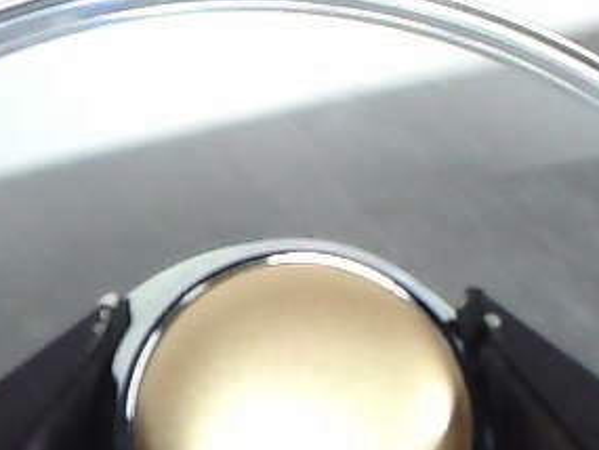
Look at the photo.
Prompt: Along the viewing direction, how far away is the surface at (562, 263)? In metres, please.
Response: 0.701 m

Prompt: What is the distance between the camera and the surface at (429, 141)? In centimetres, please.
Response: 83.1 cm

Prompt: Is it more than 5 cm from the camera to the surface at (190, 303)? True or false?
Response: True

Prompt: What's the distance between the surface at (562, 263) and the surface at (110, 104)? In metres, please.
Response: 0.392 m

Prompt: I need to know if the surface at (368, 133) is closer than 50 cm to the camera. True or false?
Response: False

